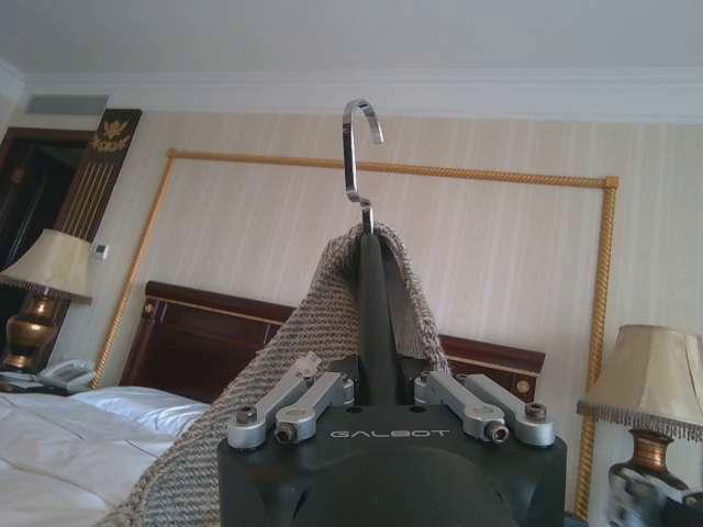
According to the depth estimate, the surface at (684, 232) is 1.74 m from the camera.
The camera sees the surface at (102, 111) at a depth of 2.86 m.
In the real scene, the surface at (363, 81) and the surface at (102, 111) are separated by 1.80 m, point to point.
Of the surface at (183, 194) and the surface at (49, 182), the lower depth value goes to the surface at (183, 194).
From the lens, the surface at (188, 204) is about 2.44 m away.
